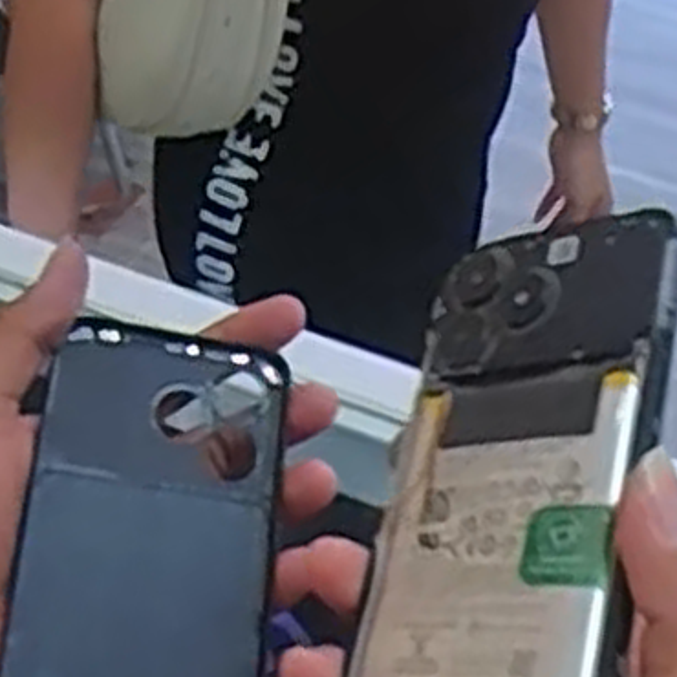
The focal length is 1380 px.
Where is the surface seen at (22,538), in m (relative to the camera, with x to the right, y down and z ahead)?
(-0.091, 0.058, 0.406)

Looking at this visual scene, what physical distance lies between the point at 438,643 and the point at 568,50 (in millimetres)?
913

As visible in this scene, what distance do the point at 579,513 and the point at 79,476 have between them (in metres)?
0.17

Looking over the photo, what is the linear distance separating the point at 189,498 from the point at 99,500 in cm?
2.8

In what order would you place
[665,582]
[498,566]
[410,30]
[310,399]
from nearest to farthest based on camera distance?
[665,582] → [498,566] → [310,399] → [410,30]

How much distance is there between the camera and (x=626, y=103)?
251.4 centimetres

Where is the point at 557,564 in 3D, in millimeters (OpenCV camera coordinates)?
(49, 51, 317)

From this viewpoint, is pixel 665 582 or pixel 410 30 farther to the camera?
pixel 410 30

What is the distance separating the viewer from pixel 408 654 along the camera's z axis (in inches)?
12.94

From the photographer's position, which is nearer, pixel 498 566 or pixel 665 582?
pixel 665 582

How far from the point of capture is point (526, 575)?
321 millimetres

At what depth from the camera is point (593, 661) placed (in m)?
0.30

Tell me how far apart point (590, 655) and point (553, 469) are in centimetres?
4.8

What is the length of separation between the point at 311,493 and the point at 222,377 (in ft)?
0.16

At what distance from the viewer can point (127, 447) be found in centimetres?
43.2

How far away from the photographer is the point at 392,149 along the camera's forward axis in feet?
3.31

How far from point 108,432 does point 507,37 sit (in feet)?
2.13

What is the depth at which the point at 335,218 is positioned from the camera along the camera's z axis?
102.0cm

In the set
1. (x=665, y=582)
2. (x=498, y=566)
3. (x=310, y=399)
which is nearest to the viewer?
(x=665, y=582)

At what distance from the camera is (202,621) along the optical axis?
419 mm

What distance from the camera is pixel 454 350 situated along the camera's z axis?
0.38m

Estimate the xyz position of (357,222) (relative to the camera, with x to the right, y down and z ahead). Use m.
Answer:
(0.014, -0.087, 1.030)

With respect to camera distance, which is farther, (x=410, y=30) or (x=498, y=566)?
(x=410, y=30)
